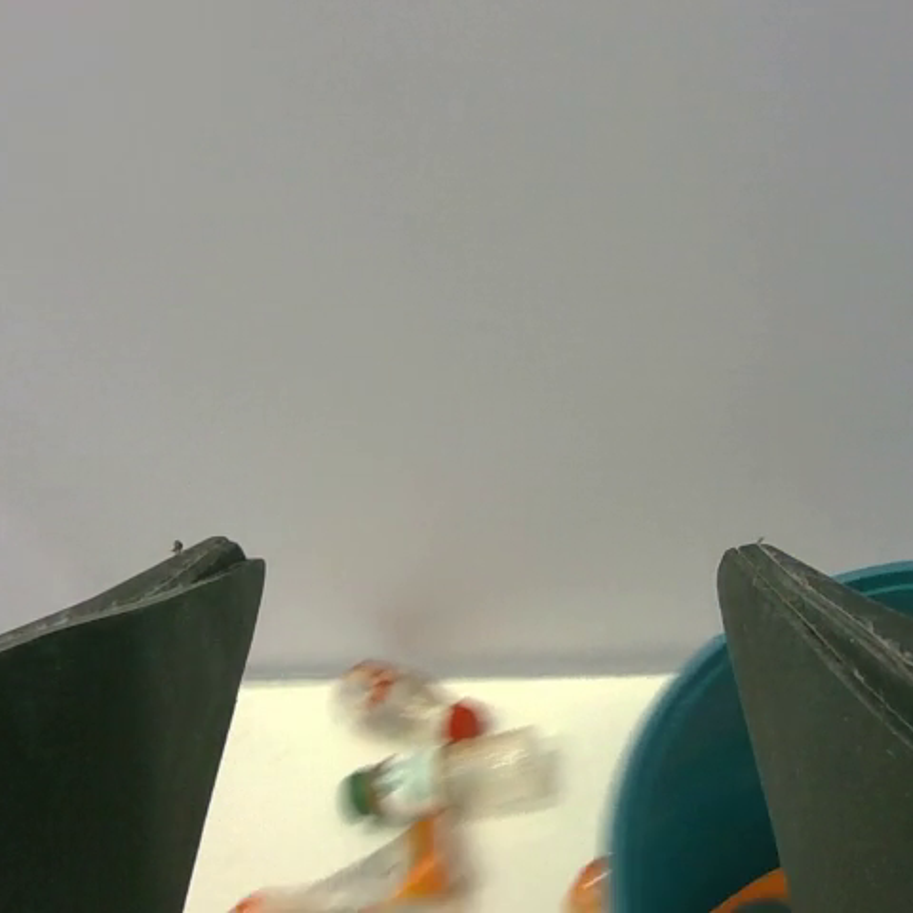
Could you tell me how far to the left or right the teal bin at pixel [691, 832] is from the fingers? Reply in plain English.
8.1 centimetres to the right, approximately.
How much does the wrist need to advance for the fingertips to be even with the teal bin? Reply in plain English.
Approx. 1.8 centimetres.
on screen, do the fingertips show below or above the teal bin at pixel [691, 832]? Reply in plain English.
In the image, the fingertips are above the teal bin at pixel [691, 832].
